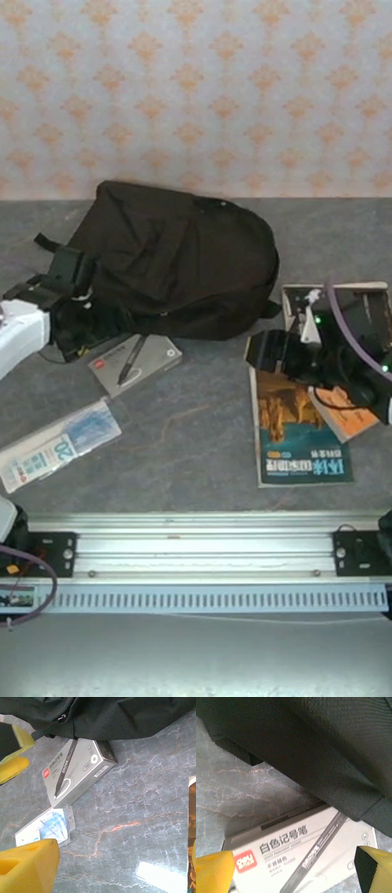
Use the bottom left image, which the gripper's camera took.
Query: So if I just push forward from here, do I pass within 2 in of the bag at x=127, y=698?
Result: No
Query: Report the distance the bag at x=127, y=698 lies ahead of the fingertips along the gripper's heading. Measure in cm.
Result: Approximately 14.7 cm
